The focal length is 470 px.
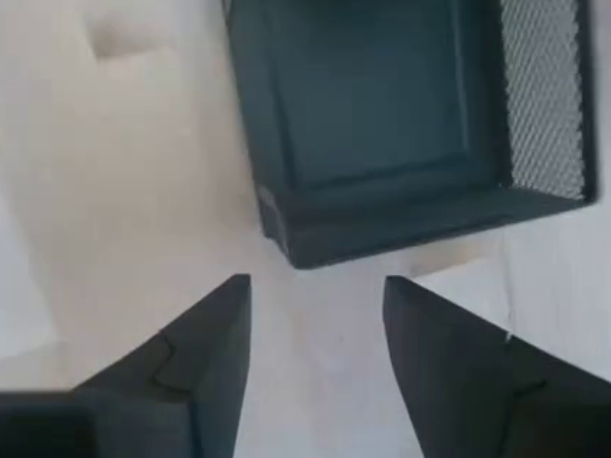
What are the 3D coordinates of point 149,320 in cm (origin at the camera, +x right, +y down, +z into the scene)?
(-6.3, 3.7, 18.7)

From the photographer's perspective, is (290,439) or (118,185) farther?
(290,439)

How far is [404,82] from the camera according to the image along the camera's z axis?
18.8 cm

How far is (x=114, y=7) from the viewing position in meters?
0.163

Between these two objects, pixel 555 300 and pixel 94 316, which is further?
pixel 555 300

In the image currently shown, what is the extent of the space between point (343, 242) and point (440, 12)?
9.9 cm

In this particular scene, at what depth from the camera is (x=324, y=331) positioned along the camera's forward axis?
0.661ft

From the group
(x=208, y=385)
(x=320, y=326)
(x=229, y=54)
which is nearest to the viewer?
(x=208, y=385)

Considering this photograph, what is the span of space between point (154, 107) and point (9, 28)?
5.6cm

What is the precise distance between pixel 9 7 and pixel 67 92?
0.034 metres

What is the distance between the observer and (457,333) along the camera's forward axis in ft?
0.254

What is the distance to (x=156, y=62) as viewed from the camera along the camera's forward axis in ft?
0.556

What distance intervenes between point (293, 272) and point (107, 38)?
0.375ft

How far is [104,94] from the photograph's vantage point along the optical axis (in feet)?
0.552

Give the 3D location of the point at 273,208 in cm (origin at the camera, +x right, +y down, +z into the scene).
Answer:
(-1.3, -0.8, 18.5)

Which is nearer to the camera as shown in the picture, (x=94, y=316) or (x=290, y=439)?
(x=94, y=316)

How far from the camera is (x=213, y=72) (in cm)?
17.4

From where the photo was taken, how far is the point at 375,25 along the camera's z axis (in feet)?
0.596

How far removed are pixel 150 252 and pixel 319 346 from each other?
8.1 centimetres

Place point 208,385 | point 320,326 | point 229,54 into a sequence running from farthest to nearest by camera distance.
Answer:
point 320,326, point 229,54, point 208,385

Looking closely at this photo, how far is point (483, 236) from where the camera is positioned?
8.16 inches

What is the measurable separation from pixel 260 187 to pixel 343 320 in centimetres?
6.7

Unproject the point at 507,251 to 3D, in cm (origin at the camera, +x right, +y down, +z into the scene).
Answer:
(8.9, 1.0, 21.0)
